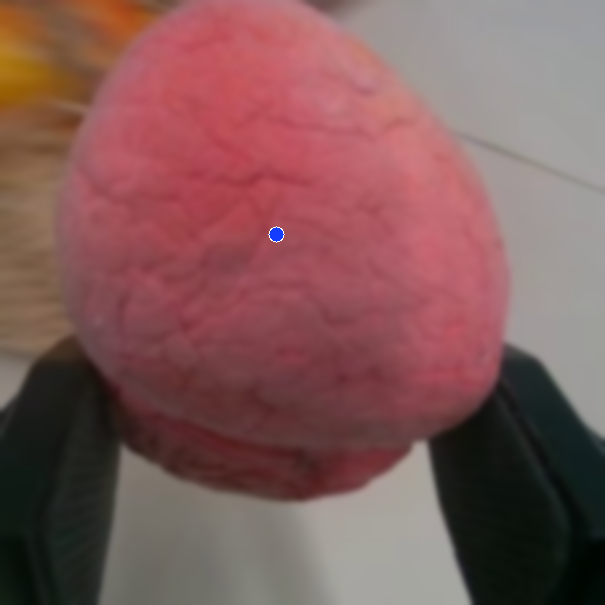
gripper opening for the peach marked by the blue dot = 4.9 centimetres
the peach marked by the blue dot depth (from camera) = 6.1 centimetres
